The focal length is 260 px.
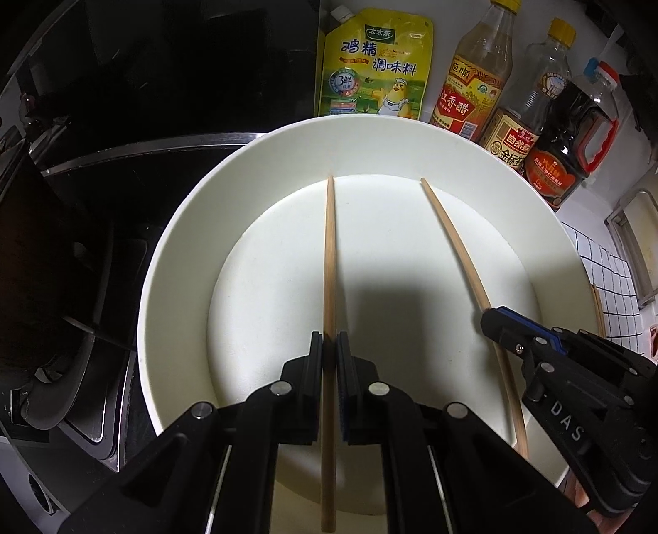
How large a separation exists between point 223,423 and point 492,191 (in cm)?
24.5

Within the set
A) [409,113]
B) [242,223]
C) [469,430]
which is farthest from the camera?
[409,113]

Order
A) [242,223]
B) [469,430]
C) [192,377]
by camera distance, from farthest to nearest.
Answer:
[242,223] → [192,377] → [469,430]

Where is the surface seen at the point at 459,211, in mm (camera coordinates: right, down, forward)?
(118, -51, 206)

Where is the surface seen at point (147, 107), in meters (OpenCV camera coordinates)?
(-0.235, -0.211, 0.218)

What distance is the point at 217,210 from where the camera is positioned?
5.58 inches

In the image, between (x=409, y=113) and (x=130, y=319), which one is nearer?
(x=130, y=319)

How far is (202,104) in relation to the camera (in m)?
0.227

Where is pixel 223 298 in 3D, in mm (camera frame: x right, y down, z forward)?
(-68, 20, 154)

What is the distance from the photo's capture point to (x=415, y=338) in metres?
0.152

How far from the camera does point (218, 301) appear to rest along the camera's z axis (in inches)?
6.00

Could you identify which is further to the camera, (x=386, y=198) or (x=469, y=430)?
(x=386, y=198)

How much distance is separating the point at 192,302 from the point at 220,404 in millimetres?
62

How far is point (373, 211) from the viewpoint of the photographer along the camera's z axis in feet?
0.641

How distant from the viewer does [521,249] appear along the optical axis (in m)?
0.185

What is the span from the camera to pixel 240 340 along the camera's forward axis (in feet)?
0.468

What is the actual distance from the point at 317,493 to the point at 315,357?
3.64 inches

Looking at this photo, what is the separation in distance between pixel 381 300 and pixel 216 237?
11.4cm

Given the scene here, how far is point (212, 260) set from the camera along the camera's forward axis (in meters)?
0.151

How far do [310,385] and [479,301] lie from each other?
0.452 ft

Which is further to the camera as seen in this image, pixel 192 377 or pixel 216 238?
pixel 216 238

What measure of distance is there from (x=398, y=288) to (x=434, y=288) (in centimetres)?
2.7

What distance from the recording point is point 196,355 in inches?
4.91
